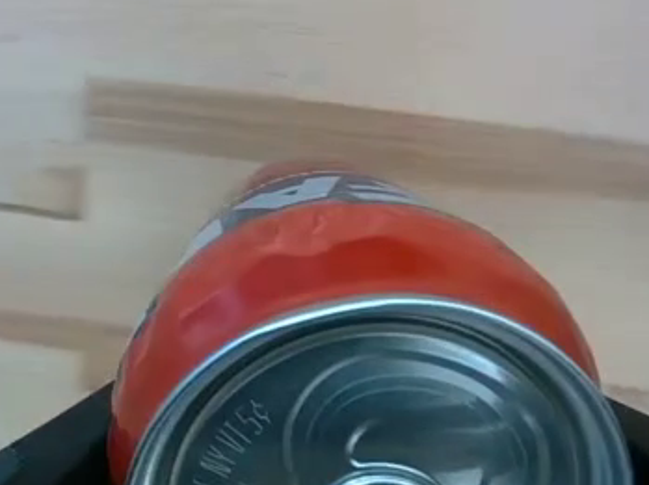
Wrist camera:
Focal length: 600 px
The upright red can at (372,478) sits 4.3 cm from the gripper's fingertips.
